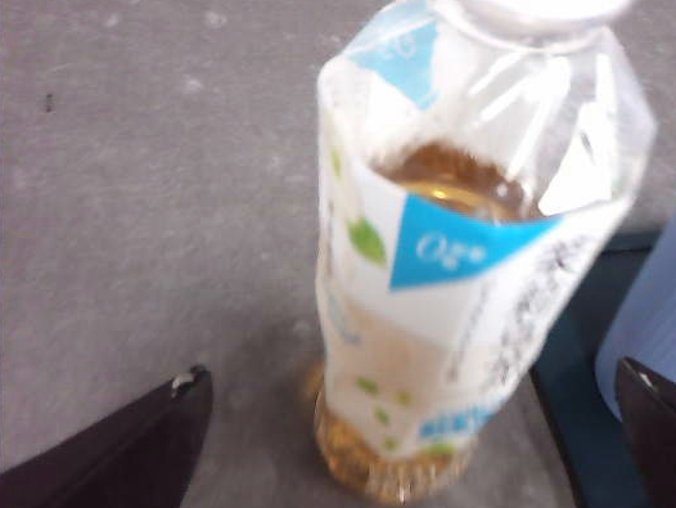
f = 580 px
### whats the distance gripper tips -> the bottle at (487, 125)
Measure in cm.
5.4

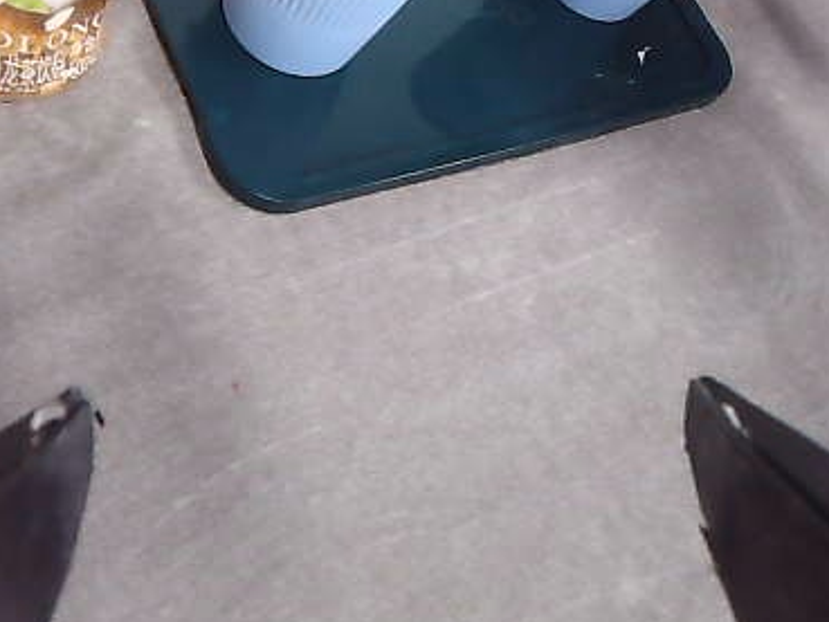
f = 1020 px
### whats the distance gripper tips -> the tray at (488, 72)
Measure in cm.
32.1

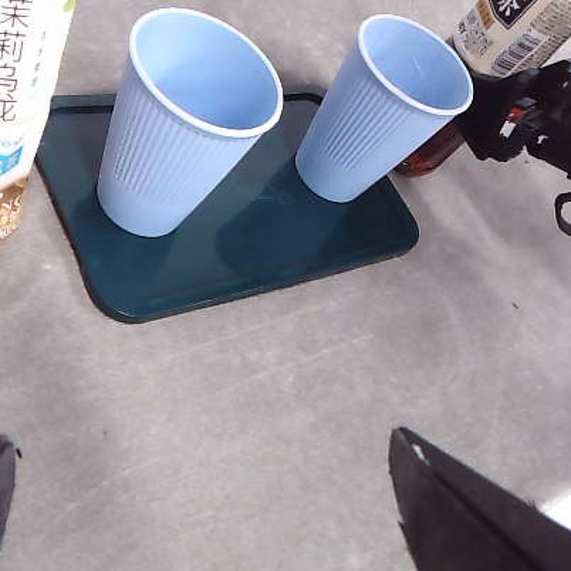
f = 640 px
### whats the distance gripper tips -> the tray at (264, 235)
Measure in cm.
32.0

